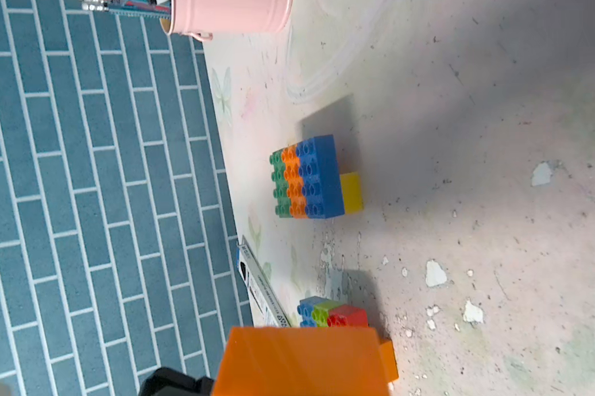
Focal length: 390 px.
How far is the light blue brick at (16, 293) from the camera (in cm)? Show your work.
True size ~ 13.5 cm
Opposite edges: (7, 246), (23, 323)
Size in the image = sqrt((23 - 7)**2 + (323 - 246)**2) = 79 px
Depth = focal length * true size / size in the image = 390 * 13.5 / 79 = 66.6 cm
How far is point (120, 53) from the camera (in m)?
0.758
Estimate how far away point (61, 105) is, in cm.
72.4
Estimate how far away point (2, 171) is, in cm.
69.1
